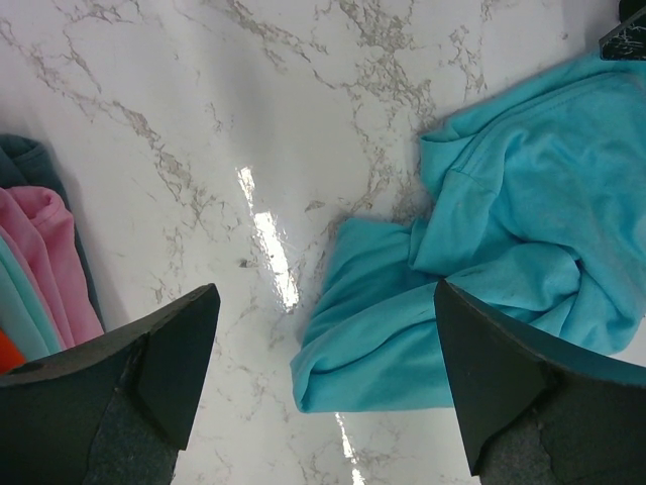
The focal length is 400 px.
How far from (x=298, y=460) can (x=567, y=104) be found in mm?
343

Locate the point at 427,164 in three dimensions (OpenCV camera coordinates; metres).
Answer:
(0.065, -0.052, 0.260)

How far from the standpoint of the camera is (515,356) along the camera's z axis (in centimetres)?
8.4

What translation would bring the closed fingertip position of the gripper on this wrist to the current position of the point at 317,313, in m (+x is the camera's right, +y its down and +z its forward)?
(-0.007, 0.032, 0.137)

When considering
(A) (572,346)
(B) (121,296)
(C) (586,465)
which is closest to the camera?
(C) (586,465)

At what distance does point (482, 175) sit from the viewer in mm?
255

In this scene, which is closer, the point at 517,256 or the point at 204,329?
the point at 204,329

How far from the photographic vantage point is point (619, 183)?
0.252 meters

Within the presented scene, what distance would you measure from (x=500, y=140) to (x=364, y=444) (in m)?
0.268

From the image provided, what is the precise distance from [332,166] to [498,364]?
197mm

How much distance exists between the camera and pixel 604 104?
0.242 m

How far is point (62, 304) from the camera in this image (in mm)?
246

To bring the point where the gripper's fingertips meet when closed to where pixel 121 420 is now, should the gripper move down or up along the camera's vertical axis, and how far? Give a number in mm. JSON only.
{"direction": "down", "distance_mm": 18}

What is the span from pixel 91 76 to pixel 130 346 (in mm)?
226

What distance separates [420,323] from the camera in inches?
10.29

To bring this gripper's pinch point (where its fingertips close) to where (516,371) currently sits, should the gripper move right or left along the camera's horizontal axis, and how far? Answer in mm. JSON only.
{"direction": "right", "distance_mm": 42}

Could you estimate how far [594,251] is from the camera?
235 millimetres

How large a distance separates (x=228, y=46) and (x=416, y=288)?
19.1 cm

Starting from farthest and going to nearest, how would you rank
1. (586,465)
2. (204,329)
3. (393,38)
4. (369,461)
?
(369,461) → (393,38) → (204,329) → (586,465)

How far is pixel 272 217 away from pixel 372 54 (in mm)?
125

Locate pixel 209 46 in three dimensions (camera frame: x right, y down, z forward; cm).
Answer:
(-7.4, -12.1, 24.2)

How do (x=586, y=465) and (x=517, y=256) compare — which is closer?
(x=586, y=465)

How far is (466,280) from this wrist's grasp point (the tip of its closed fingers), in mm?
130

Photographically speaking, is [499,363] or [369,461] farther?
[369,461]

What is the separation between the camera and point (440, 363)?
26.4 centimetres

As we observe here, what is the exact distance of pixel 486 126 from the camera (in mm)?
256

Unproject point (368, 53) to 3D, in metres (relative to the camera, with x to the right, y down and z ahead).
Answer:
(0.025, -0.120, 0.248)
